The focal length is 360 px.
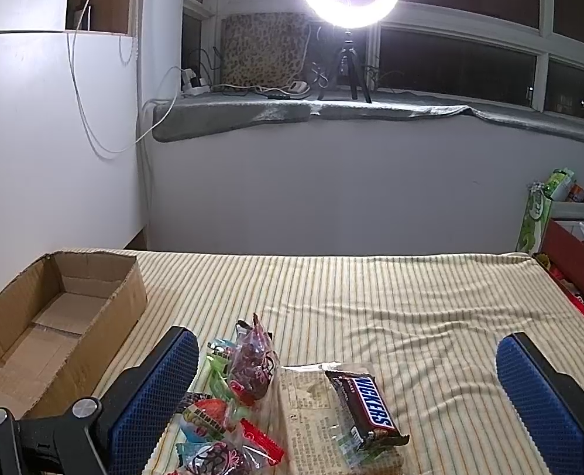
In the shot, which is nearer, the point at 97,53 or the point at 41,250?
the point at 41,250

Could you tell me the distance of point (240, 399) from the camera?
10.33 inches

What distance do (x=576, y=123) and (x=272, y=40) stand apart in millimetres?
1449

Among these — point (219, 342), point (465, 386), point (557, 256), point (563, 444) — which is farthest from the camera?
point (557, 256)

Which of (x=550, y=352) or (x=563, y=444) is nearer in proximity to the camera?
(x=563, y=444)

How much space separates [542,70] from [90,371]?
1.97 m

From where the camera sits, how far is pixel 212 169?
2.947 feet

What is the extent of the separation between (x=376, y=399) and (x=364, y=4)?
89.7cm

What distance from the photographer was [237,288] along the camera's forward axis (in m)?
0.45

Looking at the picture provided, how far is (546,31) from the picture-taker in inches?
47.94

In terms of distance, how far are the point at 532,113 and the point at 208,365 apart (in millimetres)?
1554

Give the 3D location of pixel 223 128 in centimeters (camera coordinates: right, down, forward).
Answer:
(-17.3, -26.5, 85.2)

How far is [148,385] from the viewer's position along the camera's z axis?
8.2 centimetres

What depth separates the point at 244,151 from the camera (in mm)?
872

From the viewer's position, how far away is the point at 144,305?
0.41m

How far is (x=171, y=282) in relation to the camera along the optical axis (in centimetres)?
46.6

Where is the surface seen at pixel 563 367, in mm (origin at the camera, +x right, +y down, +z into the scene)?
(274, 139, 276)

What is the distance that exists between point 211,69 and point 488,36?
1.26m

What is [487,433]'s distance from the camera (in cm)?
23.4

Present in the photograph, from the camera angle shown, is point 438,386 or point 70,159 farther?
point 70,159

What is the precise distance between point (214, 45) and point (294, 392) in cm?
150.0

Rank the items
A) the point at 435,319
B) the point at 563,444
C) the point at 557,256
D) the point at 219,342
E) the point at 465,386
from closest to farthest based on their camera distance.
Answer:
the point at 563,444 → the point at 465,386 → the point at 219,342 → the point at 435,319 → the point at 557,256

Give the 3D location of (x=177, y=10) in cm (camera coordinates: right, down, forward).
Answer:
(-39.2, -71.0, 94.8)
